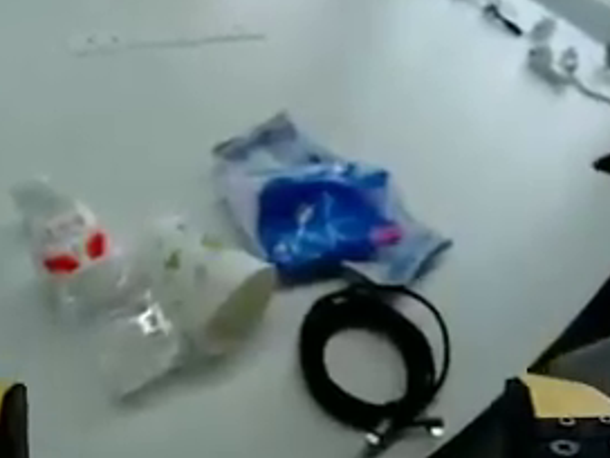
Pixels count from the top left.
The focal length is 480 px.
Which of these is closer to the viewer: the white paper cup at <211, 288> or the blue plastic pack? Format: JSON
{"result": "white paper cup"}
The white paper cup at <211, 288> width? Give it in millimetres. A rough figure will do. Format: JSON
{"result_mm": 59}
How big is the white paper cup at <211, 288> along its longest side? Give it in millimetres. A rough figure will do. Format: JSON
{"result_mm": 87}
